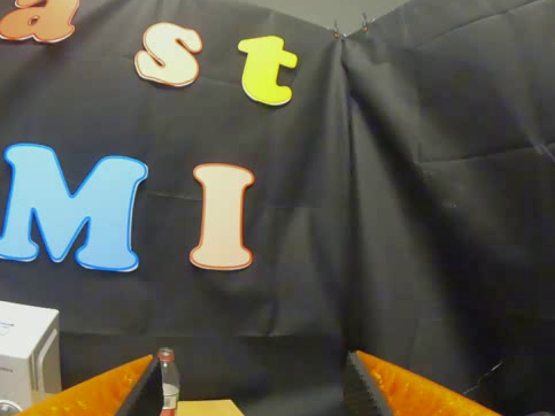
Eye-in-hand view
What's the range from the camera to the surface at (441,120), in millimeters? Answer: Roughly 831 millimeters from the viewpoint.
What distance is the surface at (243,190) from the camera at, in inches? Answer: 37.8 inches, roughly.
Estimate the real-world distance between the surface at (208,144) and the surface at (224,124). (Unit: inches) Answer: Around 3.3 inches.
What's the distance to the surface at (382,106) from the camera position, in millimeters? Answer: It's about 1015 millimeters away.
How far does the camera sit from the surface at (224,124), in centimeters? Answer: I'd estimate 96.9 centimeters.
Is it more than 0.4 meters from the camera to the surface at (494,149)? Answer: Yes
